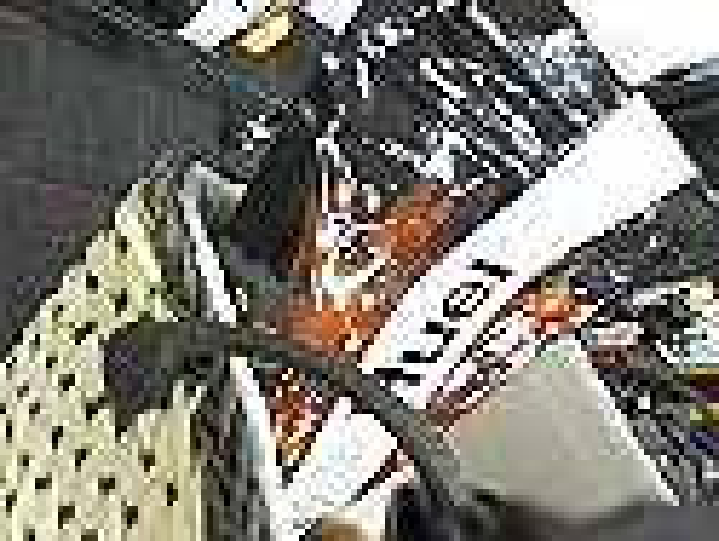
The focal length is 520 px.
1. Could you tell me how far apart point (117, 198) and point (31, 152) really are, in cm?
Roughly 15.5 centimeters in a straight line.
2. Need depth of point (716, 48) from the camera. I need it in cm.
Close to 167.7 centimeters.
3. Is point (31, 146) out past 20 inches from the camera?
Yes.
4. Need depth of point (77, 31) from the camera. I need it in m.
The depth is 0.953 meters.
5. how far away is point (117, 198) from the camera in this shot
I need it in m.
About 0.943 meters.
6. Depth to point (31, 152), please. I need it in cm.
84.0 centimeters.
